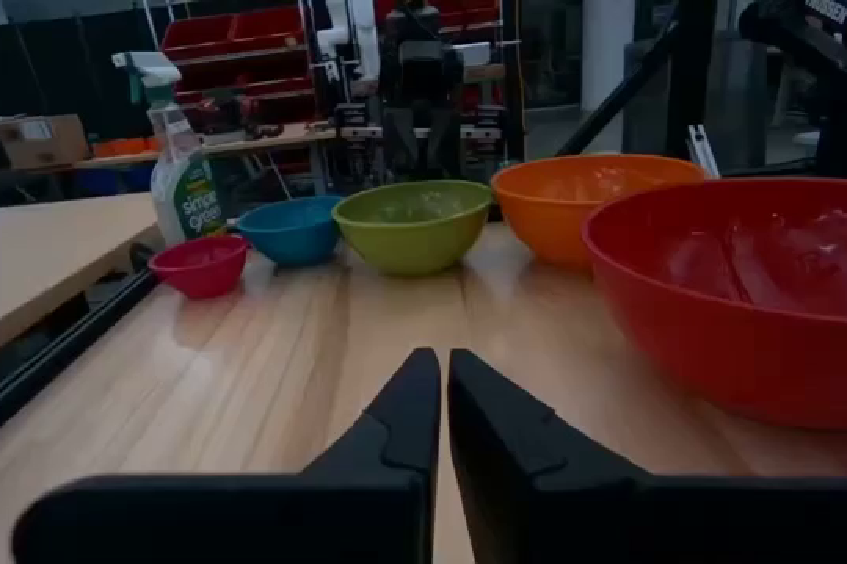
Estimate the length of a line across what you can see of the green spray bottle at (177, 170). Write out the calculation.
True size ≈ 23.1 cm
Edge pixels: (143, 51), (196, 237)
Size in the image = √((196 − 143)² + (237 − 51)²) = 193 px
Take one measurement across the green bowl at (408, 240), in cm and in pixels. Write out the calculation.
True size ≈ 15.8 cm
Edge pixels: (344, 235), (483, 222)
Size in the image = √((483 − 344)² + (235 − 222)²) = 140 px
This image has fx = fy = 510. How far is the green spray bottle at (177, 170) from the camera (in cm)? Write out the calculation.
Depth = focal length × true size ÷ size in the image = 510 × 23.1 ÷ 193 = 61.0 cm
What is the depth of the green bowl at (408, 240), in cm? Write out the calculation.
Depth = focal length × true size ÷ size in the image = 510 × 15.8 ÷ 140 = 57.6 cm
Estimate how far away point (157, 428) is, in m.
0.393
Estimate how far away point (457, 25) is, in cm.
367.0
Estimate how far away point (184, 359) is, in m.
0.485
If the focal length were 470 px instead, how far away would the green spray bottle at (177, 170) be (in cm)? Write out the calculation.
Depth = focal length × true size ÷ size in the image = 470 × 23.1 ÷ 193 = 56.3 cm
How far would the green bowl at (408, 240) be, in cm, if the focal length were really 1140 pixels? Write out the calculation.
Depth = focal length × true size ÷ size in the image = 1140 × 15.8 ÷ 140 = 128.7 cm
